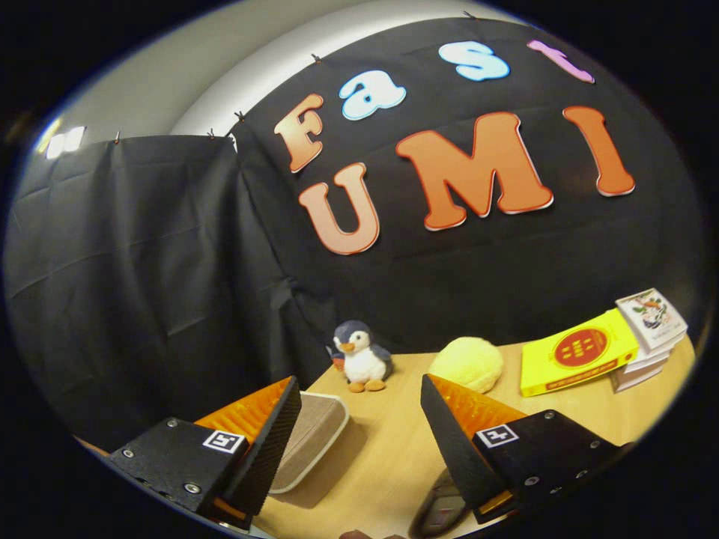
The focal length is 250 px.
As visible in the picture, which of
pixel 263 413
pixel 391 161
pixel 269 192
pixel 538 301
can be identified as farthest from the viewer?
pixel 269 192

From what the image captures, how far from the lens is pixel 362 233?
839 millimetres

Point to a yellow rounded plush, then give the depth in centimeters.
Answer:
[469,363], 43.4 centimeters

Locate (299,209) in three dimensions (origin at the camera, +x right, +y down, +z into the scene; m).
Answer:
(-0.249, -0.289, 0.987)

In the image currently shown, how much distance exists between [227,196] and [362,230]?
722 millimetres

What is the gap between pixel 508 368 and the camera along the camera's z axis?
0.464m

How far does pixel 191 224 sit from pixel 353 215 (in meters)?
0.688

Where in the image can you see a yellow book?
(577, 360)

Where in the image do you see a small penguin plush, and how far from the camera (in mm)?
(360,355), 620 mm

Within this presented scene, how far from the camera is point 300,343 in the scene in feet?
3.512

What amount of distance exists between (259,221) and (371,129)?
0.714 meters

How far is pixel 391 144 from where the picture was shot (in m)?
0.667

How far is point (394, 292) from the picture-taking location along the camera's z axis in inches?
33.42

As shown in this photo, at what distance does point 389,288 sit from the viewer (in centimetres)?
85.5

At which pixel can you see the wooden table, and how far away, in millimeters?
[390, 449], 352 millimeters

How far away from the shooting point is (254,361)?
35.38 inches

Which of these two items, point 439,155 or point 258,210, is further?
point 258,210

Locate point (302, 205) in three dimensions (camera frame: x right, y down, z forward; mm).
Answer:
(-231, -303, 961)

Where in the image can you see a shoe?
(438, 513)

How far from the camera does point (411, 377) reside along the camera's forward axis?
0.588 metres

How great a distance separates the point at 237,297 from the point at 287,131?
856 mm
